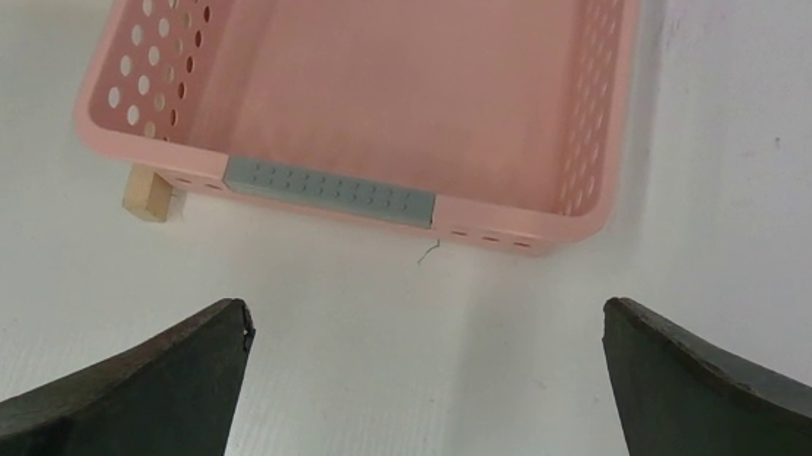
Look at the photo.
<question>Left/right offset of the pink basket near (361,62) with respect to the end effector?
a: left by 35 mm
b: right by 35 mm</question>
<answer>a</answer>
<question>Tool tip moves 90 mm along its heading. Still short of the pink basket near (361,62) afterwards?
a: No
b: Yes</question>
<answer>b</answer>
